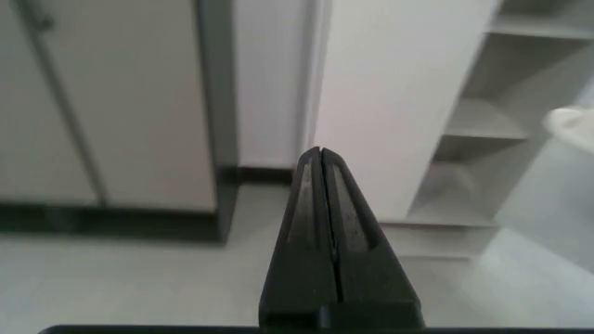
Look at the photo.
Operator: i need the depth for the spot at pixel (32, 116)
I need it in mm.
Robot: 511 mm
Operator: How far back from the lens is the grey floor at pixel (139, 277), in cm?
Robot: 67.4 cm
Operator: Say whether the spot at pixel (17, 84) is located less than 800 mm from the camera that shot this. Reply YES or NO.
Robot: YES
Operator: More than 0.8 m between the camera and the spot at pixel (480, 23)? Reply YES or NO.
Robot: NO
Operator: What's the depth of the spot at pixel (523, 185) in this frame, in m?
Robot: 0.636 m
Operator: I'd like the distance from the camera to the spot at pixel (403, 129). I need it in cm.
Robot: 54.4 cm
